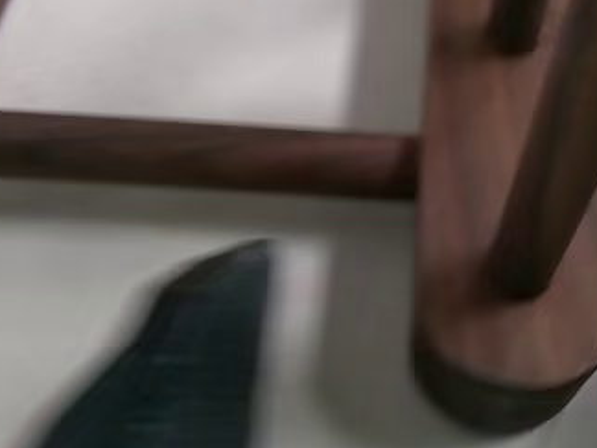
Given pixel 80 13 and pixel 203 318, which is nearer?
pixel 203 318

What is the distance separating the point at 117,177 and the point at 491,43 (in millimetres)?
59

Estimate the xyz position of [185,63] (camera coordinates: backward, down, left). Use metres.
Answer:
(-0.129, -0.028, 0.019)

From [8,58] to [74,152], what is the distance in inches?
1.41

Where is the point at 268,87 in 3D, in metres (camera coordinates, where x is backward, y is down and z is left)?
(-0.124, -0.023, 0.005)

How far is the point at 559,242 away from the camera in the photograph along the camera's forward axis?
0.250 ft

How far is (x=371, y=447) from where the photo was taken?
0.094 meters

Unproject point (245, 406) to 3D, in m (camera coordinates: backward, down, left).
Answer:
(-0.092, 0.022, 0.006)

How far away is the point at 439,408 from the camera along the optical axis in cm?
9.4

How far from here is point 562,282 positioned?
0.278 ft

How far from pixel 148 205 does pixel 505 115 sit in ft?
0.180

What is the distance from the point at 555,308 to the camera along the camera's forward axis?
83mm

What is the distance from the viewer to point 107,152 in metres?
0.110

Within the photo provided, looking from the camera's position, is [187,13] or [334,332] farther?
[187,13]

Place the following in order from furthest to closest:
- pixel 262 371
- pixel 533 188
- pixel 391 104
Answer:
pixel 391 104 > pixel 262 371 > pixel 533 188

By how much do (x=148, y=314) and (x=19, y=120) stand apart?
41 mm

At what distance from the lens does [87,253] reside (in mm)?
111

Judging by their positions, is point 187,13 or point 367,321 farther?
point 187,13

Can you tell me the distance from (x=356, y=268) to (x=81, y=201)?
43 millimetres

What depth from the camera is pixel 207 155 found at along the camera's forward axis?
0.106 metres

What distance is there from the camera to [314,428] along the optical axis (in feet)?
0.314

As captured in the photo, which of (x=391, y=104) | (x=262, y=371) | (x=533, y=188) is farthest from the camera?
(x=391, y=104)

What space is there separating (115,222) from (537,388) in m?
0.066
